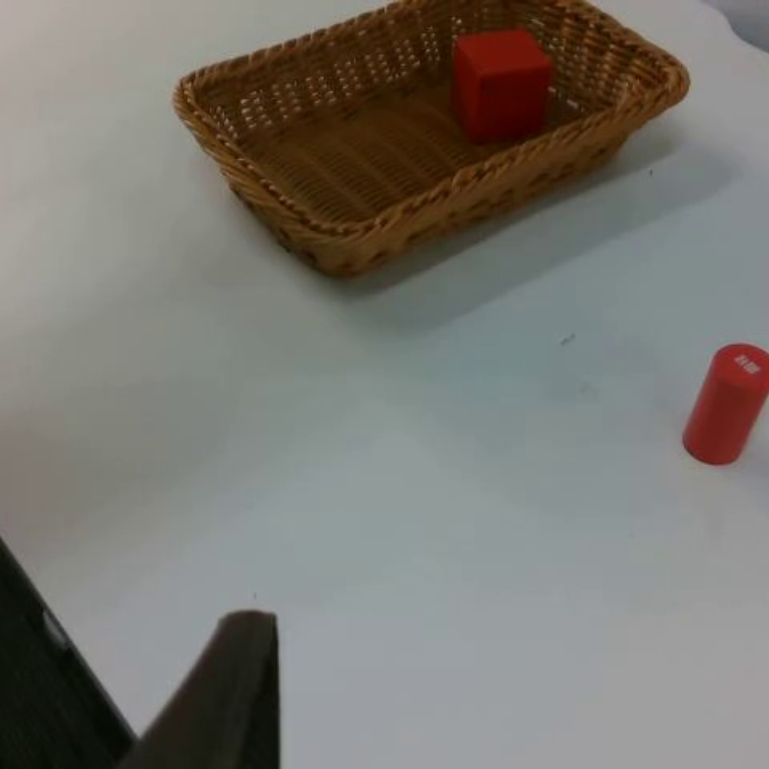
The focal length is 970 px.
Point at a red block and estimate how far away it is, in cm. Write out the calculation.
Pixel: (500, 68)
Endpoints: (501, 31), (501, 140)
Span in the image = 140 - 31 = 109 px
Physical span ≈ 6.9 cm
Depth = focal length * physical span / span in the image = 970 * 6.9 / 109 = 61.4 cm
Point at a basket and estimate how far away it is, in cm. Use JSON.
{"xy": [329, 128], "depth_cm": 67.3}
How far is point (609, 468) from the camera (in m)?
0.491
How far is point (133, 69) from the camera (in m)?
0.765
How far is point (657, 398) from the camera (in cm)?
52.3
